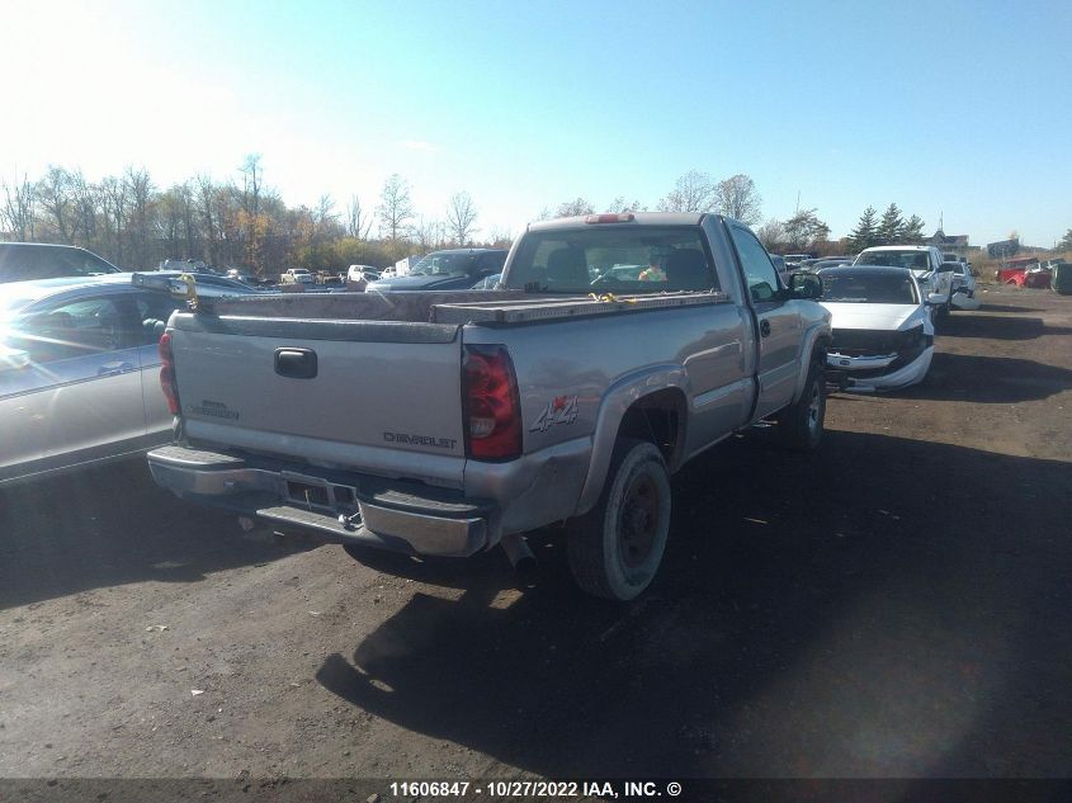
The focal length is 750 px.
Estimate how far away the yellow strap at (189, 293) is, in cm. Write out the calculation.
Endpoints: (186, 273), (195, 309)
Actual size ≈ 20.4 cm
Size in the image = √((195 - 186)² + (309 - 273)²) = 37 px
Depth = focal length × actual size / size in the image = 750 × 20.4 / 37 = 413.5 cm
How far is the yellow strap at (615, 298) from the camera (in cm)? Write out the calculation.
Endpoints: (590, 297), (636, 299)
Actual size ≈ 25.1 cm
Size in the image = √((636 - 590)² + (299 - 297)²) = 46 px
Depth = focal length × actual size / size in the image = 750 × 25.1 / 46 = 409.2 cm
